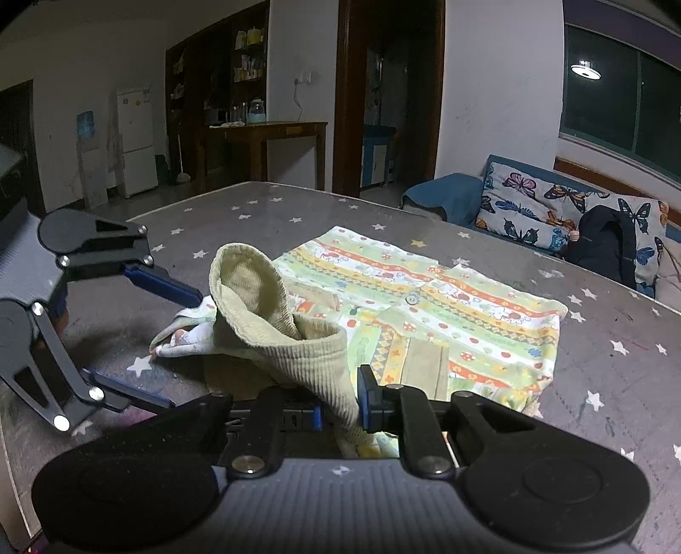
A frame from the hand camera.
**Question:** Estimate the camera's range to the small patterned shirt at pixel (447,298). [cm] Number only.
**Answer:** 33.2

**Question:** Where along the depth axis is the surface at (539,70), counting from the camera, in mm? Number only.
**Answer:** 1212

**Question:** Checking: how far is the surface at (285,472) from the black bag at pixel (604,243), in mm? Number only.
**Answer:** 1493

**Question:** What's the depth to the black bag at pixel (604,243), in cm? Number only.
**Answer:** 99.5

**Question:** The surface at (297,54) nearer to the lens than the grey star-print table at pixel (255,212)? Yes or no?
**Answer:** no

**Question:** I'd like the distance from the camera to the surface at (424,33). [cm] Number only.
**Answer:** 256.3

